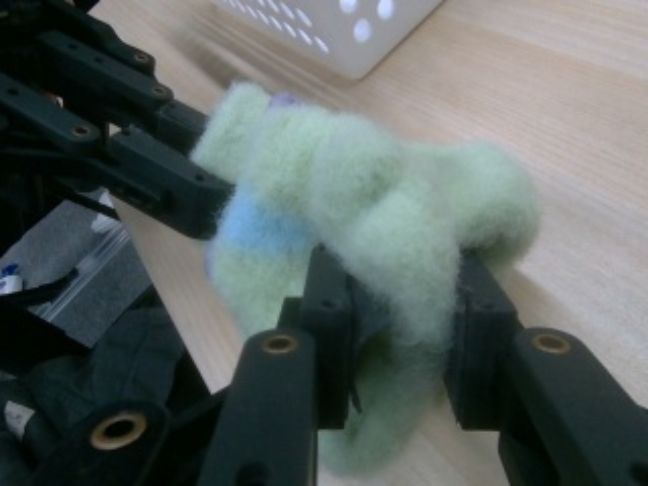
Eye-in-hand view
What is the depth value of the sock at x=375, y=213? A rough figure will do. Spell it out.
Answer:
Eight centimetres.
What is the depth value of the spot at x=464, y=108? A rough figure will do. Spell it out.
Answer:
Eighteen centimetres.
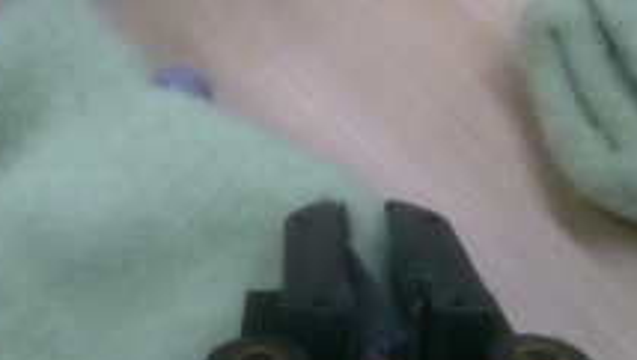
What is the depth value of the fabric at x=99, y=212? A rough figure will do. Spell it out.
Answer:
Eleven centimetres.
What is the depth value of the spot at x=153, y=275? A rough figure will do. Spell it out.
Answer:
Ten centimetres.
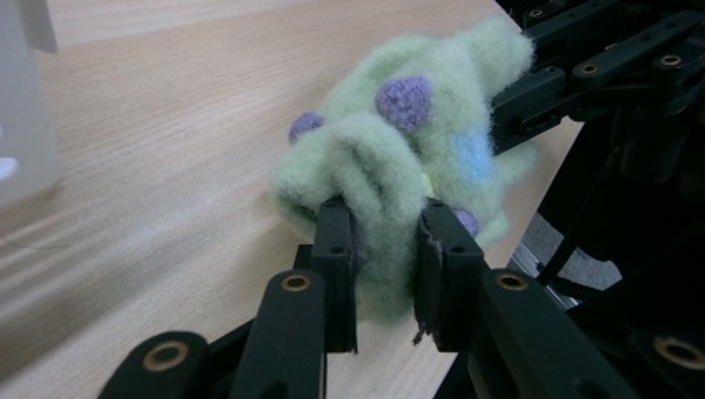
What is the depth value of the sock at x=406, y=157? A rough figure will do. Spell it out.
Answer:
Nine centimetres.
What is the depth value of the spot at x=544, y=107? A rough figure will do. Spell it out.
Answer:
Twelve centimetres.
